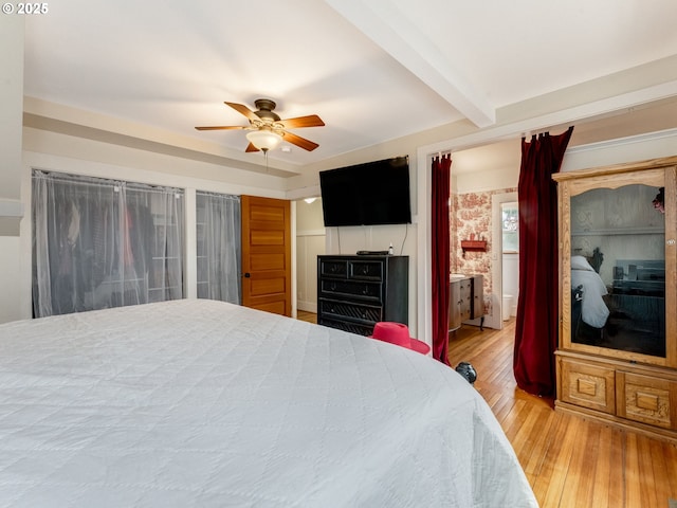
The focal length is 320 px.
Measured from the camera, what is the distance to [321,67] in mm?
2188

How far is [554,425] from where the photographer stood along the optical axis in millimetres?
2281

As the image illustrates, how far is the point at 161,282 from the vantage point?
3.70 m

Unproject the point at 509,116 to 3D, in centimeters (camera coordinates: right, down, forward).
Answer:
(147, -118, 272)

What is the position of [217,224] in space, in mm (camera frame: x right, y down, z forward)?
(-1601, -385, 4176)

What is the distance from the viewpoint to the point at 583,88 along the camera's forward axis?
2371 mm

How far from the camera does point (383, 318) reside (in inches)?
121

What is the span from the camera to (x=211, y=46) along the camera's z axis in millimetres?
1952

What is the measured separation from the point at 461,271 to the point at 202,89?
4.49 meters

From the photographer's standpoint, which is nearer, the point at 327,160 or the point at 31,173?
the point at 31,173

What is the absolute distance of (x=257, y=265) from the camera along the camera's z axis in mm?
4434

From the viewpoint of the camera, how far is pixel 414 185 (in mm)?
3393

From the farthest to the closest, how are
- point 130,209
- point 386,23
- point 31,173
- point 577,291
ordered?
point 130,209 > point 31,173 > point 577,291 > point 386,23

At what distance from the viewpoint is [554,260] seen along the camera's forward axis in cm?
267

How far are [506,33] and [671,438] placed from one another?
9.02ft

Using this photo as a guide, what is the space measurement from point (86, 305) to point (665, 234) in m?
4.91

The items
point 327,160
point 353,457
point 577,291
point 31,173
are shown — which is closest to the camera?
point 353,457

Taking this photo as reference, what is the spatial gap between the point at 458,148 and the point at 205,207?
308 cm

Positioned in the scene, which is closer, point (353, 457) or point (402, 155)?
point (353, 457)

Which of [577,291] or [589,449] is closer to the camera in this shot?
[589,449]

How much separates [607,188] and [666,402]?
1.47m

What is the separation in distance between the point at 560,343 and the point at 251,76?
3108mm

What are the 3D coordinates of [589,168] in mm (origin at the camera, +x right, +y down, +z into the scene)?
(1894, -642, 2381)
